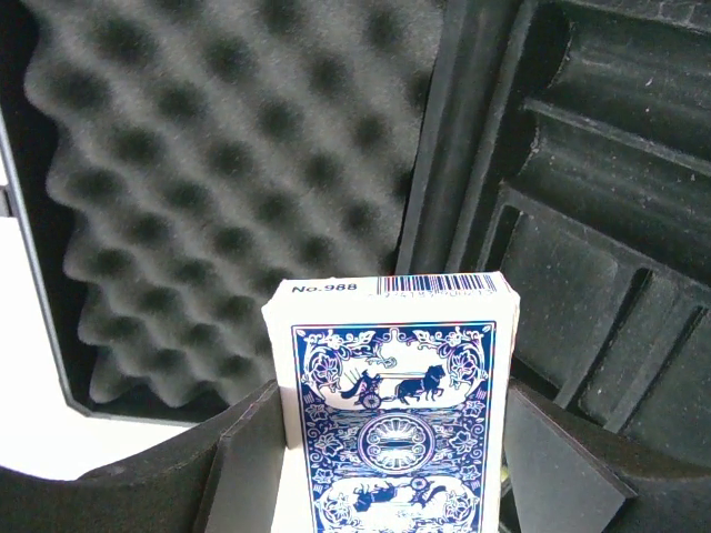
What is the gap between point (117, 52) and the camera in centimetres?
24.0

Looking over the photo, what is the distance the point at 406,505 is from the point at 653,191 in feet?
0.54

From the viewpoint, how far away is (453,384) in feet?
0.43

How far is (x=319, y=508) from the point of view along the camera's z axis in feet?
0.49

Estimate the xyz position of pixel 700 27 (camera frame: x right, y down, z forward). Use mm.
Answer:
(119, -83, 155)

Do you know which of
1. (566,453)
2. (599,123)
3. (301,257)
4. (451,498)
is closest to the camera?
(566,453)

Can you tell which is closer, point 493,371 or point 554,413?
point 554,413

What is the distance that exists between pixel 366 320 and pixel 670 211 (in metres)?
0.15

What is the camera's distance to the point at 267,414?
0.12 m

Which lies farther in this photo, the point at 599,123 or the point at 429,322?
the point at 599,123

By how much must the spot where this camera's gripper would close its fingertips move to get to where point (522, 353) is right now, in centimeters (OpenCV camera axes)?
(8.9, 1.5, 13.9)

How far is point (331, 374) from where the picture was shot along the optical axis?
13.2cm

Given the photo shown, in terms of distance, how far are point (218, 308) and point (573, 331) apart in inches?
8.42

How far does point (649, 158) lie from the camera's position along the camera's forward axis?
0.638 ft

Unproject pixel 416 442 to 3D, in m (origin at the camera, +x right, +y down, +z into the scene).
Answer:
(0.018, 0.051, 0.138)

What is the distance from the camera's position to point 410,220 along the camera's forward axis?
258 millimetres

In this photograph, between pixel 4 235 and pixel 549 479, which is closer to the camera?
pixel 549 479

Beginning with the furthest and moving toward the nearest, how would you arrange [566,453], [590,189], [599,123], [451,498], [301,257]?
[301,257] → [590,189] → [599,123] → [451,498] → [566,453]

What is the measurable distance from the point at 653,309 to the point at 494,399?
0.13 metres

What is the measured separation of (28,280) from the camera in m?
0.31

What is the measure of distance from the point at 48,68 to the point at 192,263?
118 millimetres

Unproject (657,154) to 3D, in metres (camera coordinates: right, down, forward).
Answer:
(0.120, -0.044, 0.180)

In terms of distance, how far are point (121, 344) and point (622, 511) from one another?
0.33 metres

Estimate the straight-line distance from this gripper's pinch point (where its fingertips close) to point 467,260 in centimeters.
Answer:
14.0

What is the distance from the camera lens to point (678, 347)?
208 millimetres

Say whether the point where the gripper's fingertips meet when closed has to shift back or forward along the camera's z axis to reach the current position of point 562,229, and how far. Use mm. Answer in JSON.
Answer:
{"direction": "forward", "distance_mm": 79}

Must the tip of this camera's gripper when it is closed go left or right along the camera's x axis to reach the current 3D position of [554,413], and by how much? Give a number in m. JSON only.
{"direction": "right", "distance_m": 0.032}
